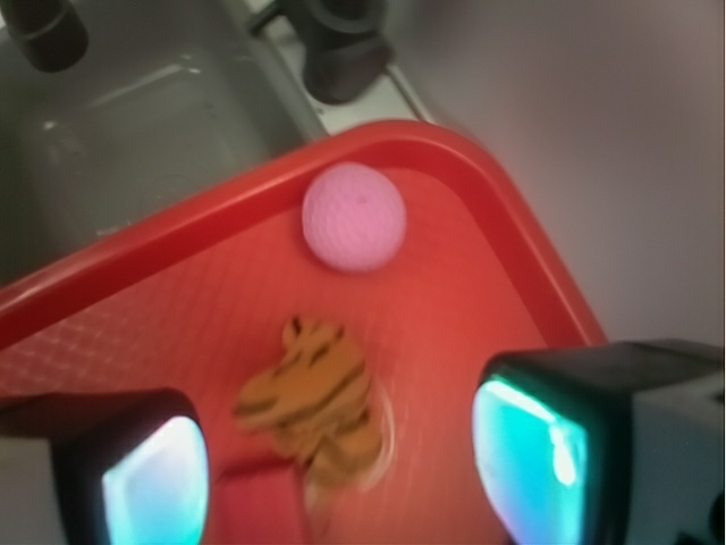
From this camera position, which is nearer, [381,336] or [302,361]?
[302,361]

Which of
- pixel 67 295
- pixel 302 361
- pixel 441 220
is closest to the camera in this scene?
pixel 302 361

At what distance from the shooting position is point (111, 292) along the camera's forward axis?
0.475 ft

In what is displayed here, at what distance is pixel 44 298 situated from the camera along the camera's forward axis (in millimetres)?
134

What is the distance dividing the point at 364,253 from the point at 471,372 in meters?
0.071

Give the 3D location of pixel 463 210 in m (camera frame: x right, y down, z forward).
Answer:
(0.054, -0.031, 0.171)

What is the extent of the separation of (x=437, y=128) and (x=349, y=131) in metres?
0.039

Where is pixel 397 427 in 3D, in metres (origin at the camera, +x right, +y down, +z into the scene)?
(0.021, 0.059, 0.147)

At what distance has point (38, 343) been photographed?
138 millimetres

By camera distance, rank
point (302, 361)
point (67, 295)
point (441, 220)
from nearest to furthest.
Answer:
1. point (302, 361)
2. point (67, 295)
3. point (441, 220)

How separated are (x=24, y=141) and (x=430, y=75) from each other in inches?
9.26

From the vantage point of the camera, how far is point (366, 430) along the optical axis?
119mm

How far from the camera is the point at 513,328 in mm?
161

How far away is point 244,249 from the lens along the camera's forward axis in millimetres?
156

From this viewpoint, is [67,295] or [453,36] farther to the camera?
[453,36]

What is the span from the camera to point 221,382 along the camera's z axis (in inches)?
5.63

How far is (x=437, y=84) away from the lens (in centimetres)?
18.4

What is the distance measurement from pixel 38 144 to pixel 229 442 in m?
0.212

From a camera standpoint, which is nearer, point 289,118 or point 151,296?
point 151,296

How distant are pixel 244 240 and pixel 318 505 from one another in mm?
108

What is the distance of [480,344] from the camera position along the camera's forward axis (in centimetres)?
15.8

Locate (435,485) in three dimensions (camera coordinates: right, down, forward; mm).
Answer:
(35, 81, 143)

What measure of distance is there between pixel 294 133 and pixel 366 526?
172mm
